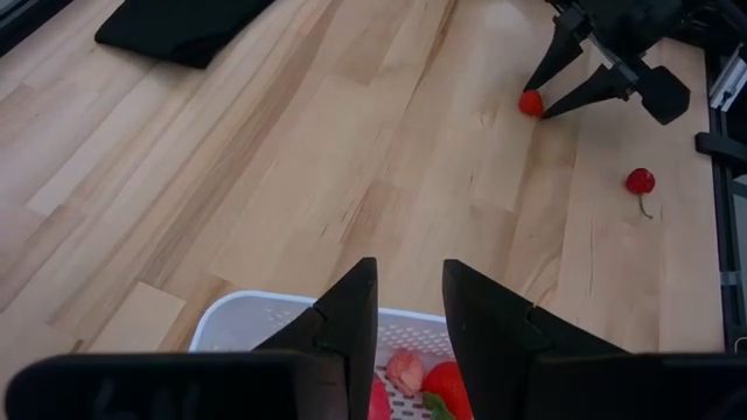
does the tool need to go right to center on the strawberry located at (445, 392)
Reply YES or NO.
YES
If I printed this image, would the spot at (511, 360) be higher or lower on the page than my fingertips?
lower
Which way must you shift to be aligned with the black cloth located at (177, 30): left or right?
left
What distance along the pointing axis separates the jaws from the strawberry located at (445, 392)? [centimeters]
about 9.7cm
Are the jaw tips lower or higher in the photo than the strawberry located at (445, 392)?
higher
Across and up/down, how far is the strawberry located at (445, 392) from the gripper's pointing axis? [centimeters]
right: 3.5cm, down: 14.0cm
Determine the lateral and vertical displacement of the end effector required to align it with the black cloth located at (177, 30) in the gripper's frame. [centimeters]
left: 21.6cm, up: 10.1cm
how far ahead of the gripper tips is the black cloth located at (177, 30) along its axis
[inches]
about 13.0in
